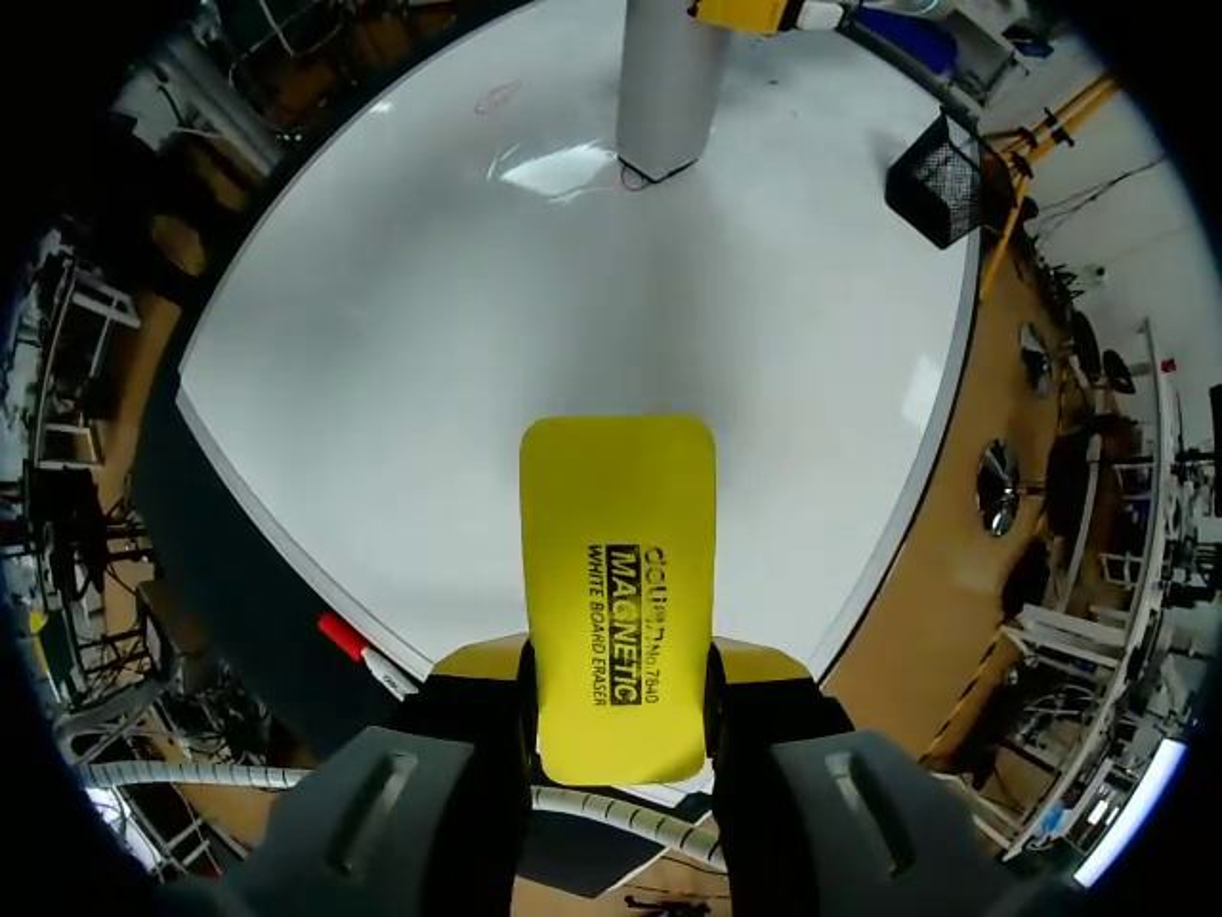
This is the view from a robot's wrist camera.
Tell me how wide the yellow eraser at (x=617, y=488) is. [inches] Close to 1.7 in.
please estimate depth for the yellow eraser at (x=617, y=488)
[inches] That's 3.6 in.
